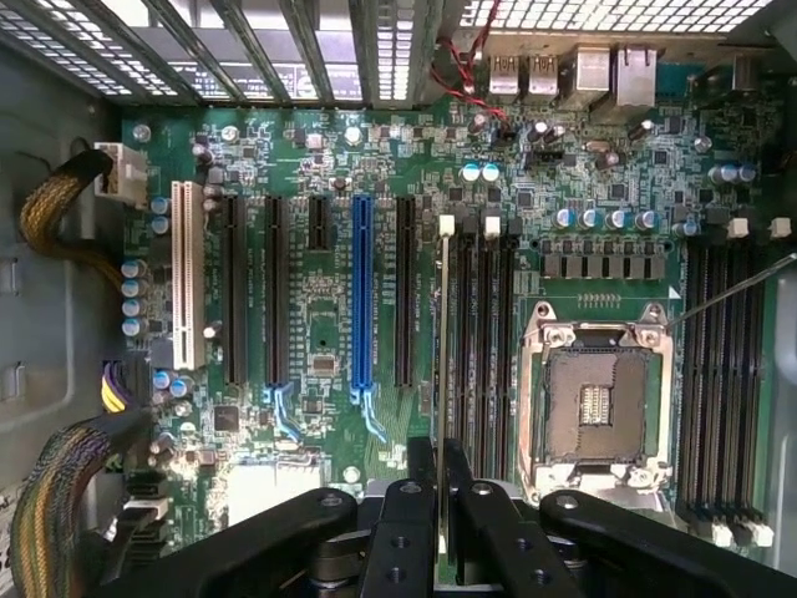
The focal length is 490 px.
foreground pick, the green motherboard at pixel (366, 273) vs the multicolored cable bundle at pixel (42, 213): the multicolored cable bundle
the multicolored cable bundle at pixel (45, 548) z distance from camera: 158 mm
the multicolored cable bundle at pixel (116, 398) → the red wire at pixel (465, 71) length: 203 mm
